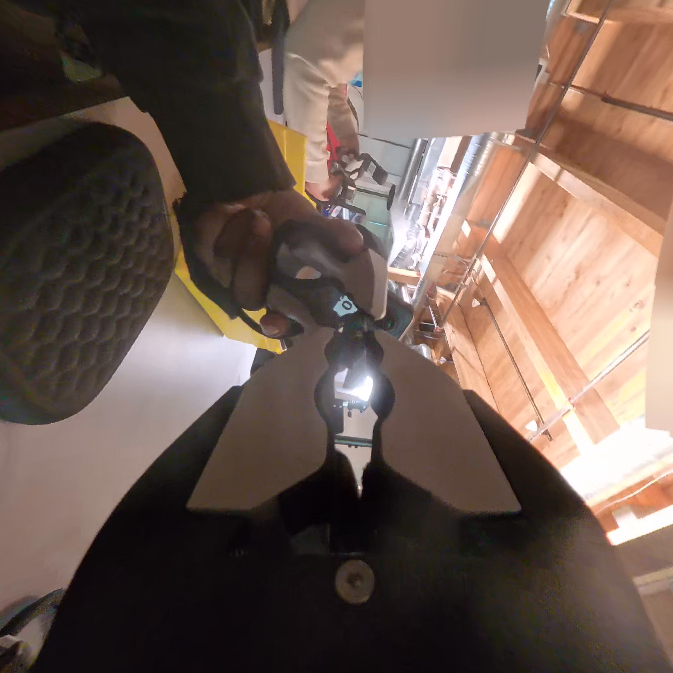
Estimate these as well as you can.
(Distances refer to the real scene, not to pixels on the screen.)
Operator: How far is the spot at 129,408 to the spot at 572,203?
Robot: It's about 448.8 centimeters.
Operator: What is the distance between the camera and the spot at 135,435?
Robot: The camera is 31.9 centimeters from the spot at 135,435.
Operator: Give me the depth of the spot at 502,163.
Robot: That's 481.7 centimeters.
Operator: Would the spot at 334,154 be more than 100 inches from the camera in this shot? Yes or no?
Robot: no
